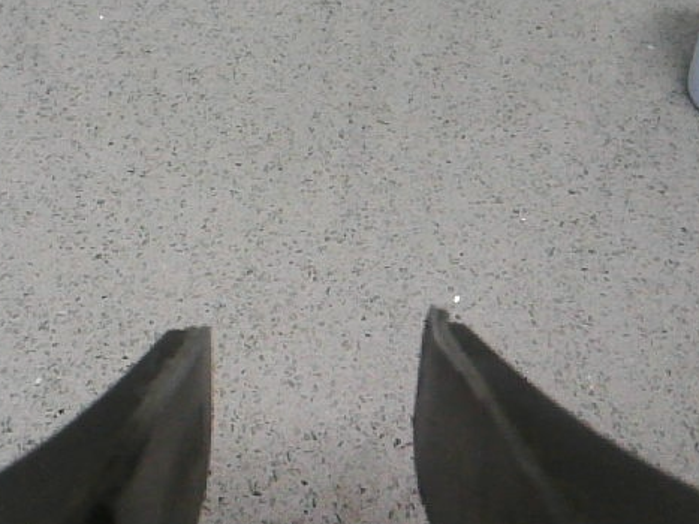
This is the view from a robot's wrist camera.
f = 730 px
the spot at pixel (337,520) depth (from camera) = 11.0 inches
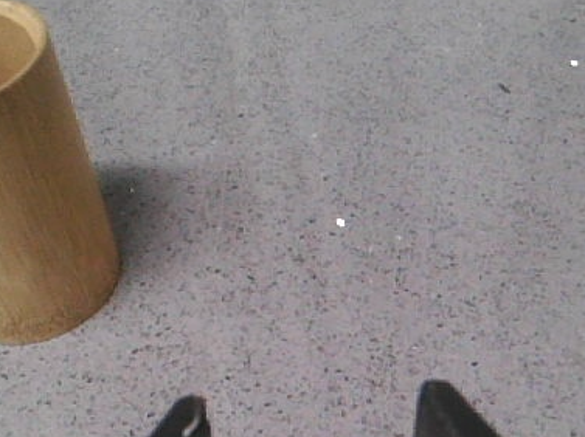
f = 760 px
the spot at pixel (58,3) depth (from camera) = 22.0 inches
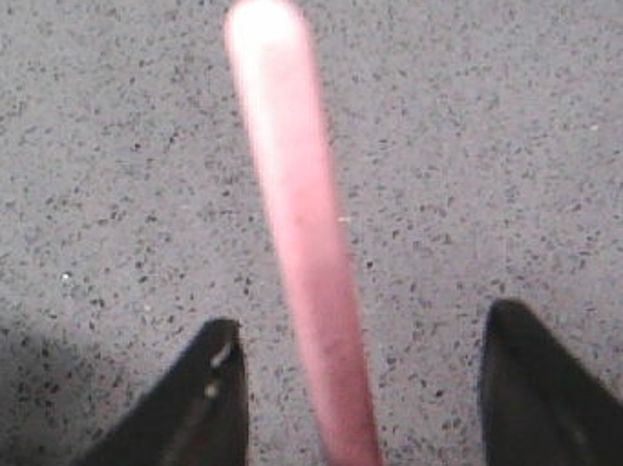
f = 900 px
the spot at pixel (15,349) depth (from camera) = 11.3 inches
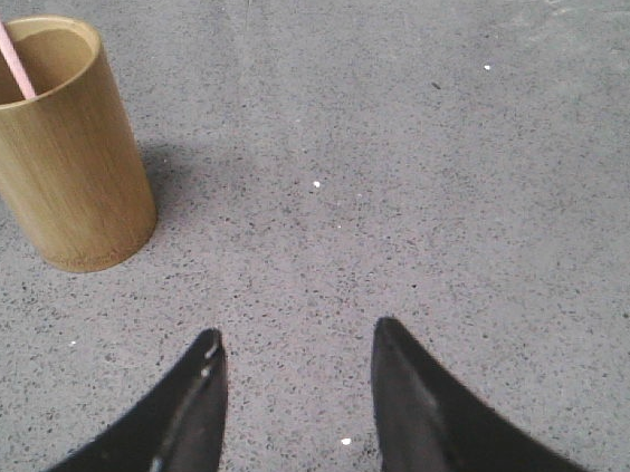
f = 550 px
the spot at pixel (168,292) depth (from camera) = 12.9 inches
